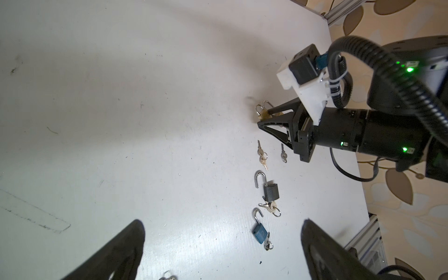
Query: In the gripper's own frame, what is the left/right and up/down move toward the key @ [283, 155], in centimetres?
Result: To line the gripper up with the key @ [283, 155] in its own frame, it should move 14.6 cm to the right and 10.7 cm down.
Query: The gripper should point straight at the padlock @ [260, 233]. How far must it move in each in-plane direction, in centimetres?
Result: Jog 7.2 cm to the right and 19.2 cm down.
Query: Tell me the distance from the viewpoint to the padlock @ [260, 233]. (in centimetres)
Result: About 29.3 cm.
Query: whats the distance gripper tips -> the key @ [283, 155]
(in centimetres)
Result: Distance is 30.8 cm.
